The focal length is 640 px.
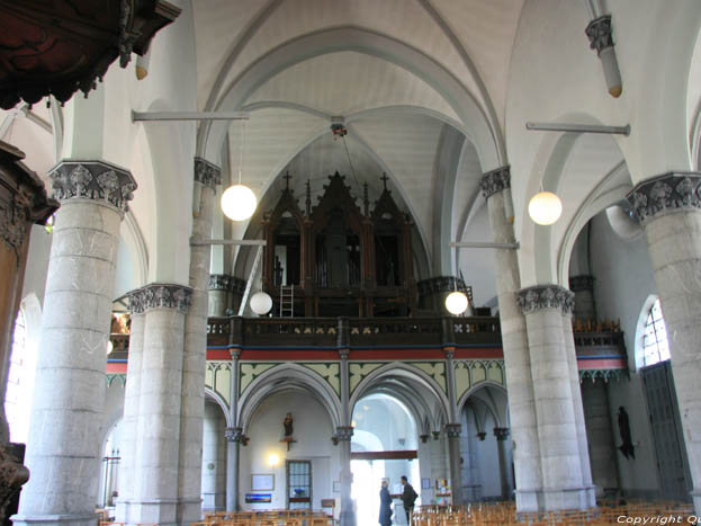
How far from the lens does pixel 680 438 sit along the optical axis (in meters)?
17.4

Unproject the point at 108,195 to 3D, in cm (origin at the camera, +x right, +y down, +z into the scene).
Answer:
(-281, -79, 753)

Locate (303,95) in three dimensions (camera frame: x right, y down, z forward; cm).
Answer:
(-135, -478, 1840)

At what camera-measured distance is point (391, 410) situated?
27.0 metres

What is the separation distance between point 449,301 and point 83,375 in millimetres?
9875

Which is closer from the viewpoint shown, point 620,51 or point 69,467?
point 69,467

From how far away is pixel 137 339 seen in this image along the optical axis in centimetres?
1222

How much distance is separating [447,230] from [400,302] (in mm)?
3261

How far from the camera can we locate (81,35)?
3797 millimetres

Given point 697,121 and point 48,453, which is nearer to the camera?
point 48,453

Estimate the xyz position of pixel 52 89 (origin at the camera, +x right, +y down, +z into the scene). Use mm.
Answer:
(-1952, -1134, 4242)

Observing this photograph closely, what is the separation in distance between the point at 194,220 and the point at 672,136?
8.24 m

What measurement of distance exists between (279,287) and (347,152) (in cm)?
586

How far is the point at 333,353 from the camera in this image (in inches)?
723

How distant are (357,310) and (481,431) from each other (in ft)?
23.8

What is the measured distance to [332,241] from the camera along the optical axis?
21.9m

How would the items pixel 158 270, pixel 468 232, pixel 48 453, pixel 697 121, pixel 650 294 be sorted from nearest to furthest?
1. pixel 48 453
2. pixel 697 121
3. pixel 158 270
4. pixel 650 294
5. pixel 468 232

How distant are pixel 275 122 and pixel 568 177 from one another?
9.84m

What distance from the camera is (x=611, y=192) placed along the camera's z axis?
1616cm

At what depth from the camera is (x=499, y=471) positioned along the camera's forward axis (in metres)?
23.6

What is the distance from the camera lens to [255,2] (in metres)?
13.1

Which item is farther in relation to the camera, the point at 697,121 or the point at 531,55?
the point at 531,55

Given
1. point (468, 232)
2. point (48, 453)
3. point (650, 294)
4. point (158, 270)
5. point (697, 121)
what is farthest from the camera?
point (468, 232)
